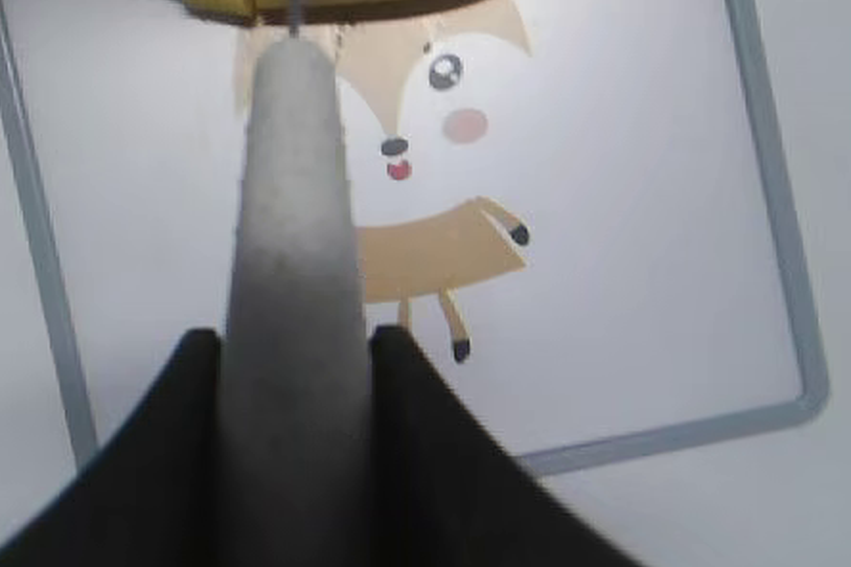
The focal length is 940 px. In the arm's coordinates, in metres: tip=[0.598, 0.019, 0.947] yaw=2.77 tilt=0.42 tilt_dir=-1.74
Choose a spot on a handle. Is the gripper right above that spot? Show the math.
Handle: pixel (301, 280)
Where the gripper would land: (299, 402)
Offset right in the picture ≈ 0.001 m
Offset up in the picture ≈ 0.017 m
Picture right, in the arm's axes = (cos(yaw), sin(yaw)) = (cos(2.77), sin(2.77)) = (-0.932, 0.363)
Picture up, in the arm's axes = (-sin(yaw), cos(yaw)) = (-0.363, -0.932)
Move = offset right × picture right + offset up × picture up = 0.001 × (-0.932, 0.363) + 0.017 × (-0.363, -0.932) = (-0.007, -0.015) m
Target = tip + move = (0.598, 0.019) + (-0.007, -0.015) = (0.591, 0.004) m
Distance to move = √((-0.007)² + (-0.015)²) = 0.017 m
Lined up (within 0.02 m)? 0.017 < 0.02, so yes
